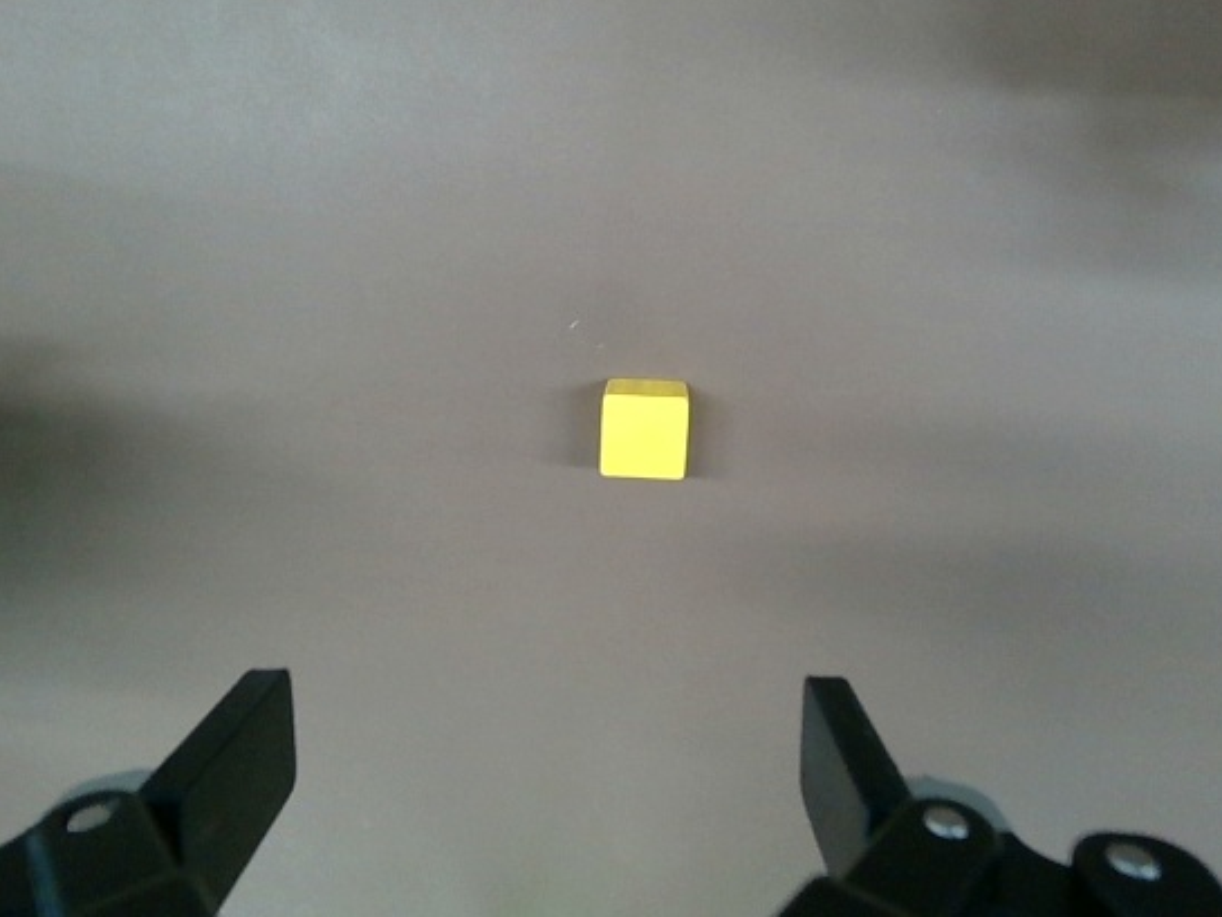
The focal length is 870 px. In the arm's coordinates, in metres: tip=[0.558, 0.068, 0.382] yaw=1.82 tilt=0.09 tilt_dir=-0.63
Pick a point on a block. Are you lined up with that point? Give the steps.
Block: pixel (644, 411)
Going straight down, the gripper lands at: (631, 373)
Offset right in the picture ≈ 0.010 m
Offset up in the picture ≈ -0.014 m
Picture right, in the arm's axes = (cos(yaw), sin(yaw)) = (cos(1.82), sin(1.82)) = (-0.247, 0.969)
Picture up, in the arm's axes = (-sin(yaw), cos(yaw)) = (-0.969, -0.247)
Move = offset right × picture right + offset up × picture up = 0.010 × (-0.247, 0.969) + (-0.014) × (-0.969, -0.247) = (0.011, 0.013) m
New position = tip + move = (0.558, 0.068) + (0.011, 0.013) = (0.569, 0.081) m
Distance to move = √(0.011² + 0.013²) = 0.017 m
Lined up (within 0.02 m)? 0.017 < 0.02, so yes
